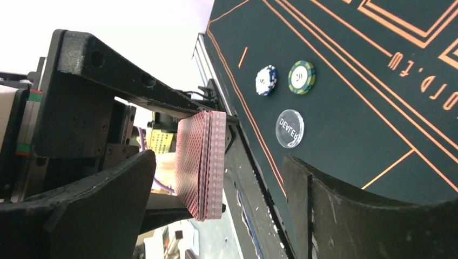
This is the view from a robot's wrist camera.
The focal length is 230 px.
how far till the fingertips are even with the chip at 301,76 About 146 millimetres.
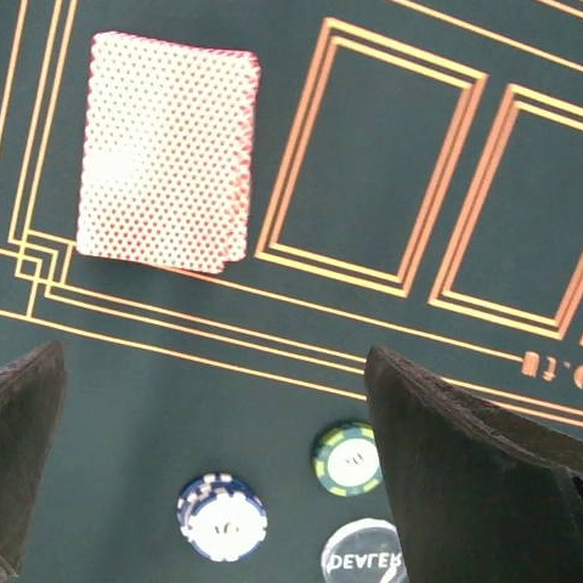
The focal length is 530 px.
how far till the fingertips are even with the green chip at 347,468 About 21 millimetres.
